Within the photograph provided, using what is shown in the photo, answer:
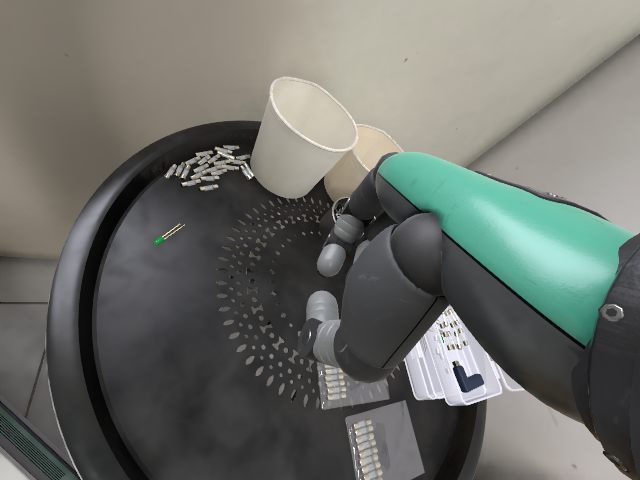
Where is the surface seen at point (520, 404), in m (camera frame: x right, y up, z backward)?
(0.325, -0.267, -0.451)

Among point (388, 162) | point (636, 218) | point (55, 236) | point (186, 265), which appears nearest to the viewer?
point (388, 162)

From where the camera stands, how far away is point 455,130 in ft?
1.60

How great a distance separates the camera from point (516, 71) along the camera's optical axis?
0.40 m

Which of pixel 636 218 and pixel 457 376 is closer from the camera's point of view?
pixel 457 376

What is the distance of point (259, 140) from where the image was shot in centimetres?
31.4

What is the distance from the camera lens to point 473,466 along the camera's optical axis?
27.6cm

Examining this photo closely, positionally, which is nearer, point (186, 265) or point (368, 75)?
point (186, 265)

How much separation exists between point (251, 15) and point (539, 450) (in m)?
0.70

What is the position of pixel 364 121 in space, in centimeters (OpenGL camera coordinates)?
(7.1, 18.8, -44.2)

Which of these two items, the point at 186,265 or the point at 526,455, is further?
the point at 526,455

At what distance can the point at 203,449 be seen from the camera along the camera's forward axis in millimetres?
197

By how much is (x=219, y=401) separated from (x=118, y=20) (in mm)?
379

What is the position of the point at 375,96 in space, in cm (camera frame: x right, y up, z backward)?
(8.1, 20.9, -40.5)

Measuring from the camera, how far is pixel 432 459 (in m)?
0.28

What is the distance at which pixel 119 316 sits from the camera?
21.0 centimetres

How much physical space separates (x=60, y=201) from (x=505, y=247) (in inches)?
26.24

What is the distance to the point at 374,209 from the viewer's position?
7.18 inches

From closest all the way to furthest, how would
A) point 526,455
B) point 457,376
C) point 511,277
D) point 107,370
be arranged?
point 511,277 → point 107,370 → point 457,376 → point 526,455

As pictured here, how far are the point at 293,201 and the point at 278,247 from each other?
0.07 m

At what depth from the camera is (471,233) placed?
78 millimetres

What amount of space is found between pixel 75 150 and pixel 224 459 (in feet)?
1.51

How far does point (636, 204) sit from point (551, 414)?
319 mm
